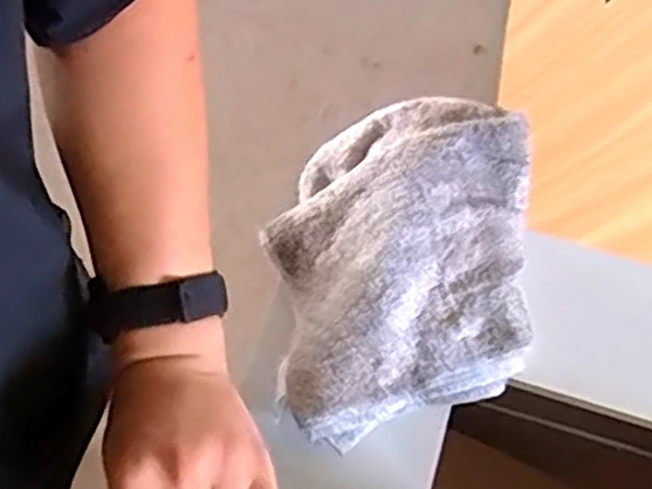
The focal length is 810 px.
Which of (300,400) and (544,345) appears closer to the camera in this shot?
(300,400)

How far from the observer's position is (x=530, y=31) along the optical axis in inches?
66.73

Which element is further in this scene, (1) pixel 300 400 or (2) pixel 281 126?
(2) pixel 281 126

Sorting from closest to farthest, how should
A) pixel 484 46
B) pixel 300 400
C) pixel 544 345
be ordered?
pixel 300 400
pixel 544 345
pixel 484 46

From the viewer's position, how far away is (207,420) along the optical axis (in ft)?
1.24

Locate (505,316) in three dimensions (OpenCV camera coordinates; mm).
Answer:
(116, 47, 529)

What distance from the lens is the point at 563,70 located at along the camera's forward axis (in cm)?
161.0

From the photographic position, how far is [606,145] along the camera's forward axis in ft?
4.70

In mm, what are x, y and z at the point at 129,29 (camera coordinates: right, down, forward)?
(-97, -106, 398)

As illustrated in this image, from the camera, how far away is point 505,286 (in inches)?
21.00

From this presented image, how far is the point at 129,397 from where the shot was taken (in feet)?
1.27

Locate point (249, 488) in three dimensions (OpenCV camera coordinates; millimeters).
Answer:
(-35, 113, 374)

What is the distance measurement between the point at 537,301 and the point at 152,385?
286 mm

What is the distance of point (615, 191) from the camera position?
1339 millimetres

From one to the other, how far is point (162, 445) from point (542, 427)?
2.304 ft

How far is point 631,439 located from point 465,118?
21.79 inches

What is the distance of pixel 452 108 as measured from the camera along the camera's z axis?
1.821 ft

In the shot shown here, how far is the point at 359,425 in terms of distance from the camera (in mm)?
502

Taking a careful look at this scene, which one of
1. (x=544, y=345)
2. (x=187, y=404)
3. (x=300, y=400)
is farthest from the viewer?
(x=544, y=345)

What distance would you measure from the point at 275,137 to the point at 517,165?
3.778 ft

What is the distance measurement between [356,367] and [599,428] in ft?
1.81

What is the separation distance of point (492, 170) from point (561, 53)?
3.947 ft
